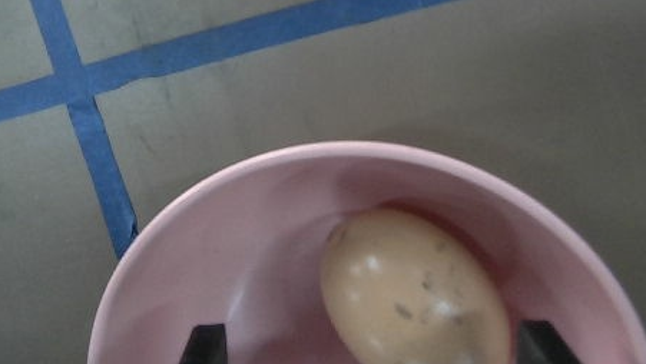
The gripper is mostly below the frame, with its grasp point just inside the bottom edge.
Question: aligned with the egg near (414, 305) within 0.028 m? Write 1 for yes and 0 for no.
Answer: 1

